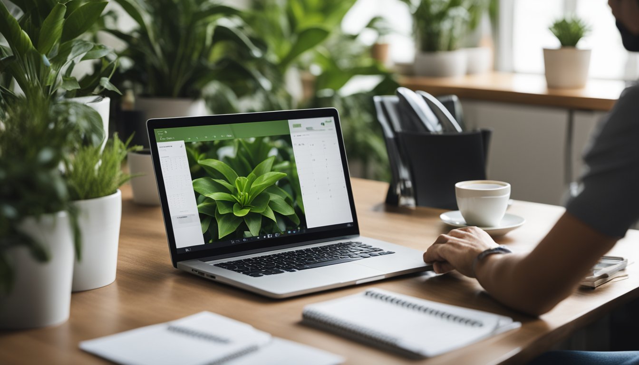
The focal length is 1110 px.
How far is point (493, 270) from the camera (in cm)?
147.6
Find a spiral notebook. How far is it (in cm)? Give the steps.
Pixel: (406, 322)
Endpoints: (302, 313), (519, 326)
Size in the image = √((519 − 302)² + (326 − 313)²) = 217 px
Real size ≈ 26.9 cm
Distance = focal length × real size ÷ size in the image = 1110 × 26.9 ÷ 217 = 137.6 cm
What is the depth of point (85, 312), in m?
1.436
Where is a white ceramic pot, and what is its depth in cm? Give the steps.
Pixel: (98, 241)
Endpoints: (91, 288), (105, 196)
Size in the image = √((105 − 91)² + (288 − 196)²) = 93 px
Real size ≈ 12.6 cm
Distance = focal length × real size ÷ size in the image = 1110 × 12.6 ÷ 93 = 150.4 cm
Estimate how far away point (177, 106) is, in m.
2.422
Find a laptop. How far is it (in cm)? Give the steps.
Pixel: (266, 204)
Endpoints: (150, 144), (430, 269)
Size in the image = √((430 − 150)² + (269 − 144)²) = 307 px
Real size ≈ 45.8 cm
Distance = focal length × real size ÷ size in the image = 1110 × 45.8 ÷ 307 = 165.6 cm
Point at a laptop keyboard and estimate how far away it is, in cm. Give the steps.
Pixel: (303, 258)
Endpoints: (213, 264), (392, 252)
Size in the image = √((392 − 213)² + (264 − 252)²) = 179 px
Real size ≈ 26.0 cm
Distance = focal length × real size ÷ size in the image = 1110 × 26.0 ÷ 179 = 161.2 cm
